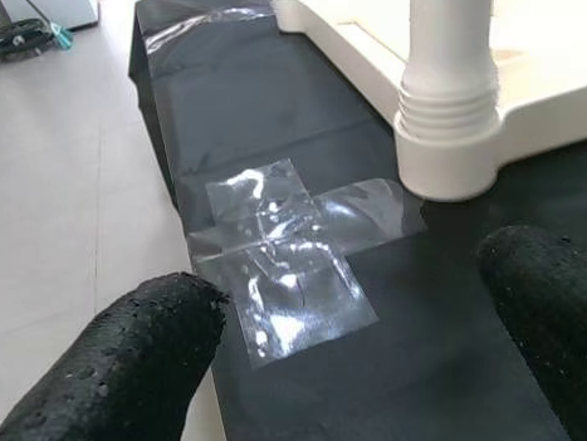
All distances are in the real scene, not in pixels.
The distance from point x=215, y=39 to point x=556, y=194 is 40.4 centimetres.
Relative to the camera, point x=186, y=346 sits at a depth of 8.7 centimetres.
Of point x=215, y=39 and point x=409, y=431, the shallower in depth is point x=409, y=431.
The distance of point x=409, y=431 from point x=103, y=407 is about 13.0 centimetres.
